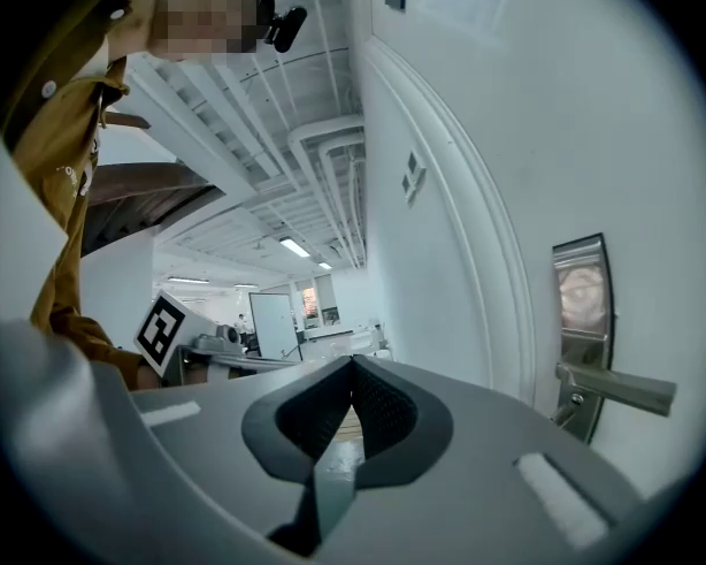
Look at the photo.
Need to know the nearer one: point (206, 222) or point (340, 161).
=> Point (340, 161), it seems.
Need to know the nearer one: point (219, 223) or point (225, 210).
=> Point (225, 210), it seems.
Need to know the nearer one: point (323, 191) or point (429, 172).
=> Point (429, 172), it seems.
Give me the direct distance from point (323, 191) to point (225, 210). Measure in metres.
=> The distance is about 1.09 m.
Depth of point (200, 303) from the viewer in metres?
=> It's roughly 3.77 m from the lens.
